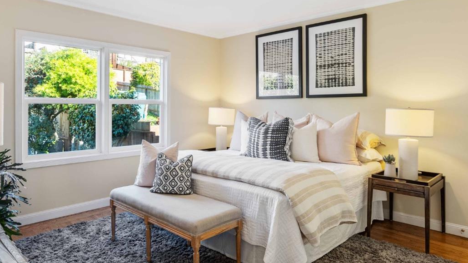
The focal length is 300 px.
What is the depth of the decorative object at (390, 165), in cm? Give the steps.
Edges: (389, 154), (390, 177)
Real span ≈ 22.4 cm
Span in pixels = √((390 - 389)² + (177 - 154)²) = 23 px
Depth = focal length × real span / span in pixels = 300 × 22.4 / 23 = 292.2 cm
